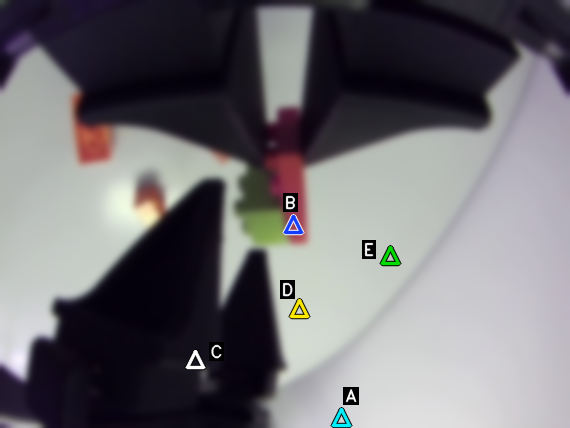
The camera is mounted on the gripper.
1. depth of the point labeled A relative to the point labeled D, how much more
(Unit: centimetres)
Around 21.0 centimeters deeper.
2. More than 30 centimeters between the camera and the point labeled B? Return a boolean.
False
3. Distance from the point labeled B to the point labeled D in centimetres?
The distance is about 37.6 centimeters.
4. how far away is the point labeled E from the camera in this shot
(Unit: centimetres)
It's roughly 51.8 centimeters from the lens.
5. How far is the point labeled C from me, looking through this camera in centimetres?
About 6.2 centimeters.
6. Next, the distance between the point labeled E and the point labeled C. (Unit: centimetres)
Roughly 51.8 centimeters in a straight line.
